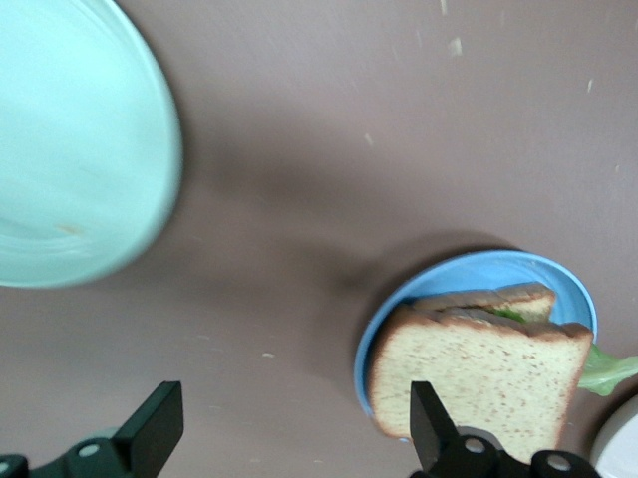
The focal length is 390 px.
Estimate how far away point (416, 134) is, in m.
0.242
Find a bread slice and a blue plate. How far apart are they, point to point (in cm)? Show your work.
Bread slice: at (503, 375), depth ≈ 27.5 cm
Blue plate: at (490, 269), depth ≈ 28.2 cm
Difference across the image ≈ 7.6 cm
Depth difference = 28.2 - 27.5 = 0.7 cm
Straight-line distance = sqrt(difference across the image^2 + depth difference^2) = sqrt(7.6^2 + 0.7^2) = 7.6 cm
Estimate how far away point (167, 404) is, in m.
0.137
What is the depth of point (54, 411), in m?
0.306
